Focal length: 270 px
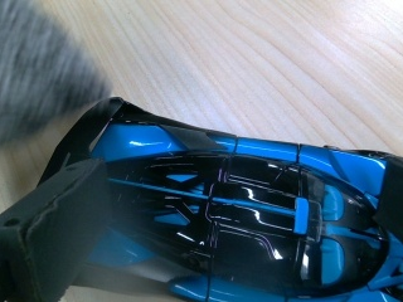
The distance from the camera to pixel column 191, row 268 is 0.09 m.
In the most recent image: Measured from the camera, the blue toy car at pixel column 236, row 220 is 0.09 m away.
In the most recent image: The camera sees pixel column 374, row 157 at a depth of 0.10 m.
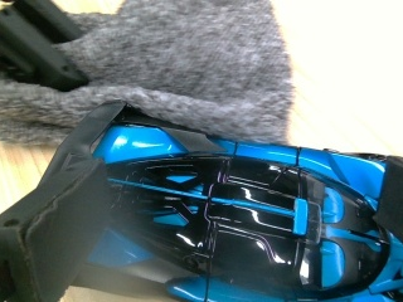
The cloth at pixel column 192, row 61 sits 0.13 m from the camera.
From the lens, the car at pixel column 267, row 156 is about 0.11 m away.
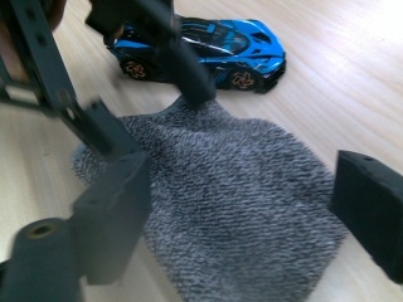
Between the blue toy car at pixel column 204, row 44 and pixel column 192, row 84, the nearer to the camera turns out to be pixel column 192, row 84.
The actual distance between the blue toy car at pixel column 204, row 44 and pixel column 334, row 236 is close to 0.17 m.
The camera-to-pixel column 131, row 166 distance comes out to 0.08 m.
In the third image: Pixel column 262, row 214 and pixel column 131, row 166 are 0.07 m apart.
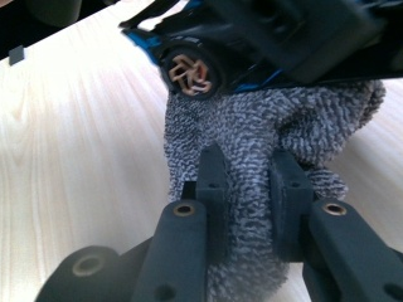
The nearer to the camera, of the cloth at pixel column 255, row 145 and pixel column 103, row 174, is the cloth at pixel column 255, row 145.
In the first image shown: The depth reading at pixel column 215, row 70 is 0.16 m.
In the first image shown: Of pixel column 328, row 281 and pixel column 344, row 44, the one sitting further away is pixel column 344, row 44.
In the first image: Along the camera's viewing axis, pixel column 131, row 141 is 0.11 m out.
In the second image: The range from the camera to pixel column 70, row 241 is 0.06 m.
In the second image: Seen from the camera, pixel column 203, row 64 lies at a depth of 0.13 m.
